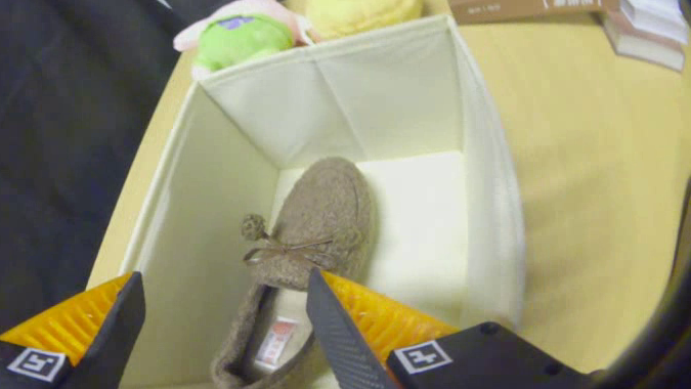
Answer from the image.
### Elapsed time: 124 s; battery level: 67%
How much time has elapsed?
124 s

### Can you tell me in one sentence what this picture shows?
A brown fuzzy slipper-like shoe lies inside a cream-white fabric box on a light wooden table, with a gripper's jaws in the foreground.

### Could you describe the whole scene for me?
An open cream-white fabric box sits on a light wood-toned table with a brown fuzzy shoe inside it, decorated with a bow and a pom-pom. Behind the box are some soft-looking colourful items, including a green and pink one and a yellow one, and what look like books are at the top right. Two black and orange gripper jaws with printed square markers reach in from the bottom, and dark fabric is visible on the left.

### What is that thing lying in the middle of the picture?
It is a brown fuzzy shoe with a bow on top.

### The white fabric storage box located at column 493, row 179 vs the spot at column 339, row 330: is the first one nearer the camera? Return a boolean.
False

